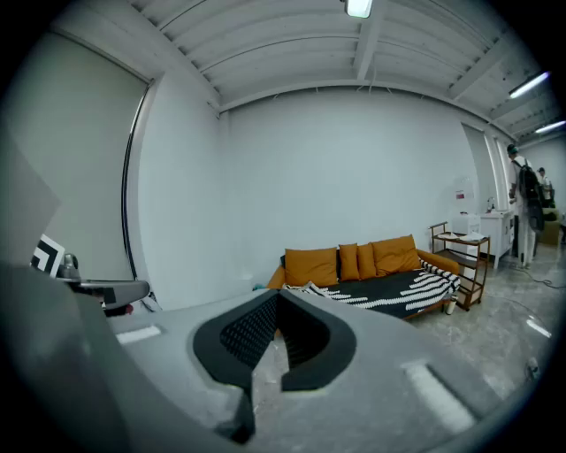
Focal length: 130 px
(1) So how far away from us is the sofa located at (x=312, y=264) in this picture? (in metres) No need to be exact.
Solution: Roughly 1.2 meters.
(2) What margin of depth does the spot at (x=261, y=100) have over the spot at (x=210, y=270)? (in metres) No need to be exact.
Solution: Roughly 0.2 meters.
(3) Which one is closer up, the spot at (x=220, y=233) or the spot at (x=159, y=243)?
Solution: The spot at (x=159, y=243).
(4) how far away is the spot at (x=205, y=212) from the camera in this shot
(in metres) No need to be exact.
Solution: Roughly 1.3 meters.
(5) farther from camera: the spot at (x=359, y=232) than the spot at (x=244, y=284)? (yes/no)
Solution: No.
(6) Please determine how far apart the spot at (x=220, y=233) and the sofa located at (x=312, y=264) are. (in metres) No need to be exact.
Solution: Roughly 1.1 meters.
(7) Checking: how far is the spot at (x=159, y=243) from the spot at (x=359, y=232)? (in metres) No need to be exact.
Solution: Roughly 1.8 meters.
